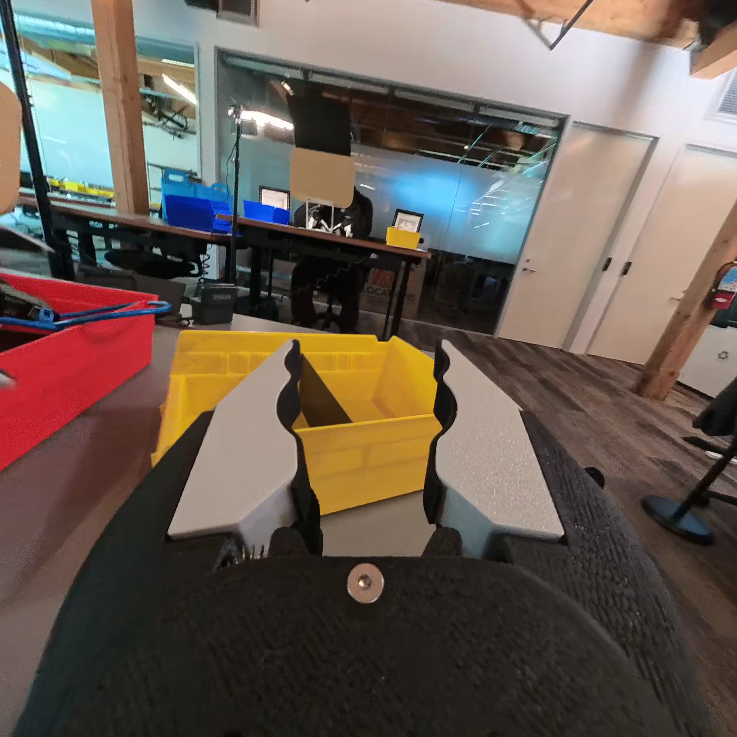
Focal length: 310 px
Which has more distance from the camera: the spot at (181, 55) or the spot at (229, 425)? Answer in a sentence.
I think the spot at (181, 55).

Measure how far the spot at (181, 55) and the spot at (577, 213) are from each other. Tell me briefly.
About 4.67 m.

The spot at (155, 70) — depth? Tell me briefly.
Maybe 3.49 m.

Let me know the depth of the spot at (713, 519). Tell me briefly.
Looks like 1.41 m.

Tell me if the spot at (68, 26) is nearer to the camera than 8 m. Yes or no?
Yes.

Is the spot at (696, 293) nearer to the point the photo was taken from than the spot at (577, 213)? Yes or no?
Yes.

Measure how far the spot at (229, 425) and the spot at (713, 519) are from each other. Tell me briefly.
~2.19 m

